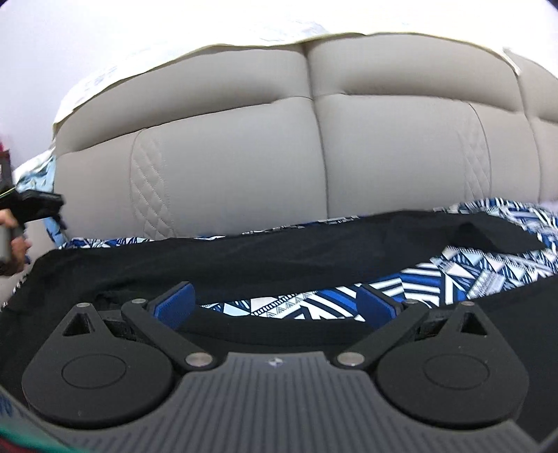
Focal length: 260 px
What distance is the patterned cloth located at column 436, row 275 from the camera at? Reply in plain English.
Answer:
The estimated depth of the patterned cloth located at column 436, row 275 from the camera is 250 millimeters.
